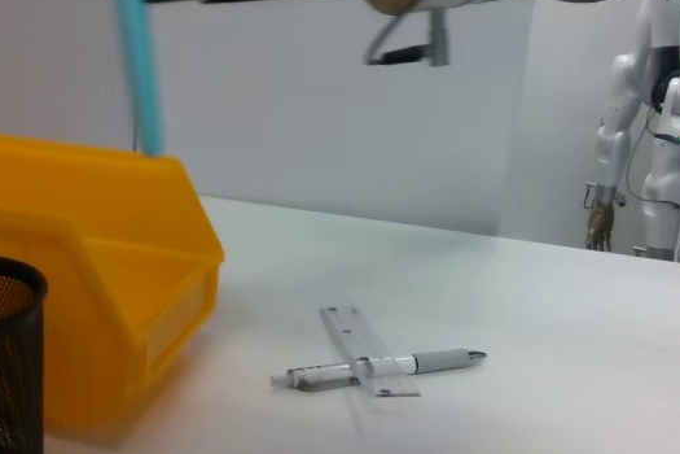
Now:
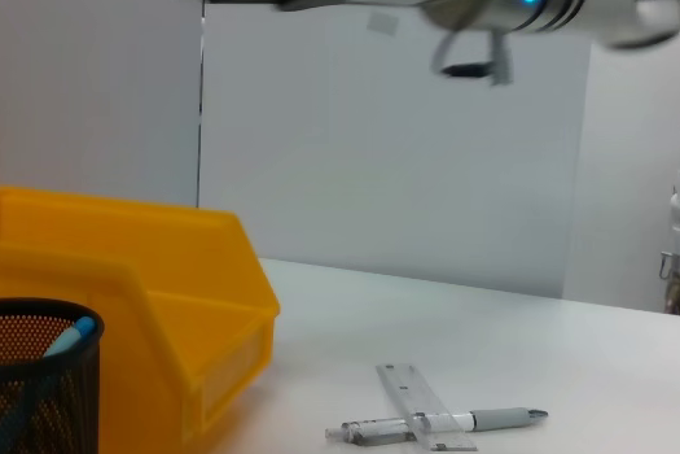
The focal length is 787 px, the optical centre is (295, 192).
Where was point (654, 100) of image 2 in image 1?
[587, 33]
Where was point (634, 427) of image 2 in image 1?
[566, 366]
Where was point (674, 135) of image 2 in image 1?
[605, 69]
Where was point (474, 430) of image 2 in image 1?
[416, 372]
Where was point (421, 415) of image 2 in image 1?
[365, 360]
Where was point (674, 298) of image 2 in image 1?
[596, 227]
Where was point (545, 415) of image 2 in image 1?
[484, 356]
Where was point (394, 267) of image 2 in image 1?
[335, 206]
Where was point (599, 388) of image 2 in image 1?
[533, 327]
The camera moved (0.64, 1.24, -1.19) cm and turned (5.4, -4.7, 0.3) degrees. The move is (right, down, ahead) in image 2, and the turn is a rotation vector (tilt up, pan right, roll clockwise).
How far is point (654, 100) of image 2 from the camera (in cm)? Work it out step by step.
Same point in image 1: (587, 33)
Lens distortion: small
Without the rotation = (587, 33) rotated by (-5.4, 4.7, -0.3) degrees = (657, 103)
Parallax in x = 657 - 654 = 3 px, too small to triangulate
Estimated depth ≈ 228.7 cm
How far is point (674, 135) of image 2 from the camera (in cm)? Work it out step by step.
Same point in image 1: (605, 69)
Lens distortion: small
Without the rotation = (605, 69) rotated by (-5.4, 4.7, -0.3) degrees = (678, 139)
Parallax in x = 678 - 674 = 4 px, too small to triangulate
Estimated depth ≈ 226.9 cm
